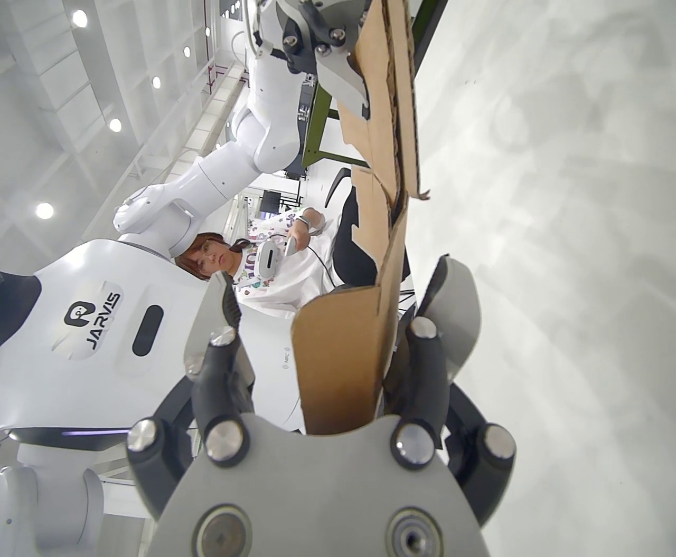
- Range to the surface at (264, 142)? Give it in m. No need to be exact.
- The depth of the surface at (264, 142) is 0.43 meters.
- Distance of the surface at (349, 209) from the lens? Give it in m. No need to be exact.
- From where the picture was taken, the surface at (349, 209) is about 0.74 meters away.
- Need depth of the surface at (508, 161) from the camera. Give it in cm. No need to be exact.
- The distance between the lens and the surface at (508, 161) is 27 centimeters.
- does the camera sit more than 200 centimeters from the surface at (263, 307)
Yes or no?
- No
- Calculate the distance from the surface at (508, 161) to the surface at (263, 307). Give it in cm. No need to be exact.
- The straight-line distance between the surface at (508, 161) and the surface at (263, 307) is 92 centimeters.
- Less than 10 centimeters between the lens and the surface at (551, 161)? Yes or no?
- No
